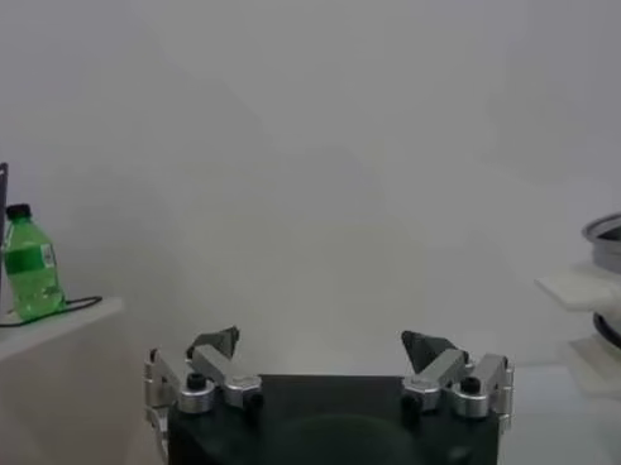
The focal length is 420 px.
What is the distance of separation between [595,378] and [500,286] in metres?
0.322

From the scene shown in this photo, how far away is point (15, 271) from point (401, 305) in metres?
0.561

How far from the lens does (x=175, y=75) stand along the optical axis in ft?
2.315

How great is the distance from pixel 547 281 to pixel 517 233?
29.0cm

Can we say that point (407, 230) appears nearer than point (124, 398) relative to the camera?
Yes

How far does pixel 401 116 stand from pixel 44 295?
1.872 feet

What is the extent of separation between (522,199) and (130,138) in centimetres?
65.4

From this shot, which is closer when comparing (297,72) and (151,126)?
(297,72)

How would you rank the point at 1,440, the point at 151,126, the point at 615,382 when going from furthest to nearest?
the point at 1,440 > the point at 151,126 > the point at 615,382

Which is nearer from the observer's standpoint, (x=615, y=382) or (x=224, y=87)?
(x=615, y=382)

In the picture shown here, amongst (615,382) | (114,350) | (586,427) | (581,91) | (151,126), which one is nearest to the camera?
(615,382)

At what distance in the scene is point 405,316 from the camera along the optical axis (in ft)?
2.098

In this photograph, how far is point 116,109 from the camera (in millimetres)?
750

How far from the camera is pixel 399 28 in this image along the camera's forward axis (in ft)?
1.932

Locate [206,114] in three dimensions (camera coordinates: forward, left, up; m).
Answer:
(0.697, 0.174, 0.198)

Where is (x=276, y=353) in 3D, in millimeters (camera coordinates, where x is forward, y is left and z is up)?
(716, 59, -208)

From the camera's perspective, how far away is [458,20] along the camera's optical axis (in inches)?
22.23

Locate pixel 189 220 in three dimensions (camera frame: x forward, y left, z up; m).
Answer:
(0.734, 0.215, 0.021)

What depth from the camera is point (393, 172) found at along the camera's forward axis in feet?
2.023

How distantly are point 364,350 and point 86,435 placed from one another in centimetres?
67.1

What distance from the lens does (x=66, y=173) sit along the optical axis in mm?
805

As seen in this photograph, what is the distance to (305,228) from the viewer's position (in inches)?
26.39

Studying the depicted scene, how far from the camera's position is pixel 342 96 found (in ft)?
2.051
